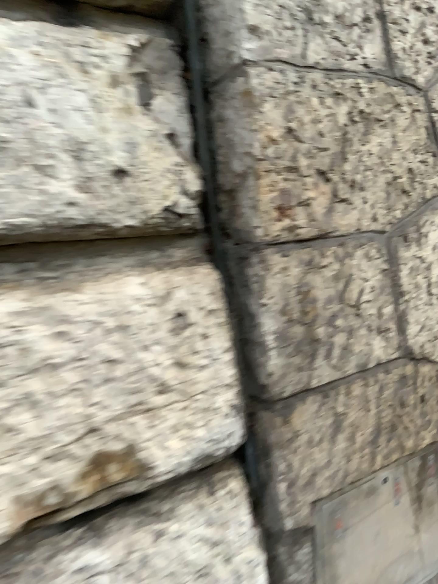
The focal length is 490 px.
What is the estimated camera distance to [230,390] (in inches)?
36.8

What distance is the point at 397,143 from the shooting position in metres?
1.08

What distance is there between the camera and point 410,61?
42.4 inches

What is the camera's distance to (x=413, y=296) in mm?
1139

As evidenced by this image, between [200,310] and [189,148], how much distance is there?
12.5 inches

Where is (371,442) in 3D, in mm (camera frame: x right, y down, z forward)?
(349, 356, 1109)

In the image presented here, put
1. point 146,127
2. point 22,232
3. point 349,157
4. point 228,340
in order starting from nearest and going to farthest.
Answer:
1. point 22,232
2. point 146,127
3. point 228,340
4. point 349,157

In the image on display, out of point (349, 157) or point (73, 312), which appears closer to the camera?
point (73, 312)

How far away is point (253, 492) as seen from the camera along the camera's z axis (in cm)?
102

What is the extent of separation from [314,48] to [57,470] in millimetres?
879

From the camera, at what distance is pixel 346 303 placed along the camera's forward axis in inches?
40.6

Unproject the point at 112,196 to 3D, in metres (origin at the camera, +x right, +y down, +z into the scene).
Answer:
(-0.18, -0.15, 0.82)

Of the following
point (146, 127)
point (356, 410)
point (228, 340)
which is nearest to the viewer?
point (146, 127)

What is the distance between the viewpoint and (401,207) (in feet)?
3.62

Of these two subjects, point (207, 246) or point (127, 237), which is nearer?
point (127, 237)

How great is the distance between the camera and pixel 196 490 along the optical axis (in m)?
0.94

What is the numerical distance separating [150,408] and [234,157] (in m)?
0.47

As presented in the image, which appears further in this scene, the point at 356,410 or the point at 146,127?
the point at 356,410

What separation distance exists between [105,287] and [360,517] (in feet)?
2.59

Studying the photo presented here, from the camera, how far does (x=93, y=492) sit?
0.80m

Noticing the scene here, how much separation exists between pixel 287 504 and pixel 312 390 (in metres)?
0.23

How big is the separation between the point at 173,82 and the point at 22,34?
0.96 feet

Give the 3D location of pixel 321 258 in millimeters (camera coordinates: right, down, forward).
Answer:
(208, -56, 981)
